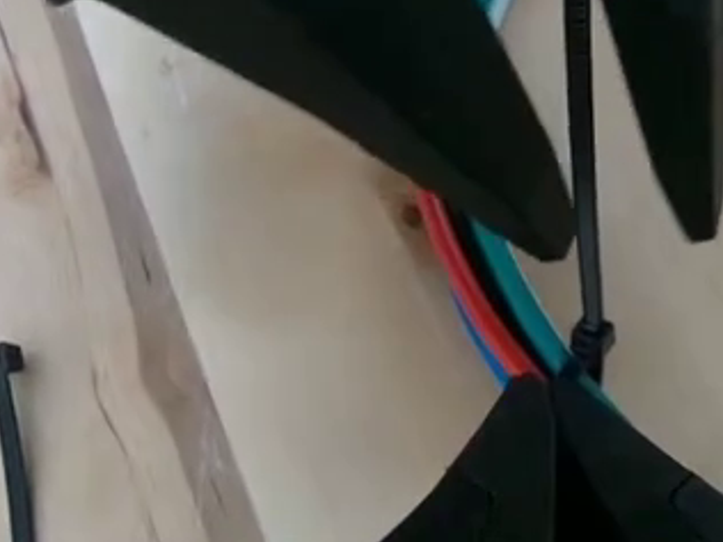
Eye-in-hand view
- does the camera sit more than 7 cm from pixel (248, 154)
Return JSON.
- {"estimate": true}
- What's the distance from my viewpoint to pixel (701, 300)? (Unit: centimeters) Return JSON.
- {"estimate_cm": 13.4}
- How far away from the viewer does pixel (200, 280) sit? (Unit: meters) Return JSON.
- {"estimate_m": 0.160}
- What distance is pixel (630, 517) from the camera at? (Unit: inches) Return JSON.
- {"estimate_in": 2.5}
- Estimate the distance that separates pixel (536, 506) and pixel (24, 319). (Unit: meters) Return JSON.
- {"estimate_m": 0.132}
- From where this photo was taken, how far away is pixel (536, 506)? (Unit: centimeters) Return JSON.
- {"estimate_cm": 6.5}
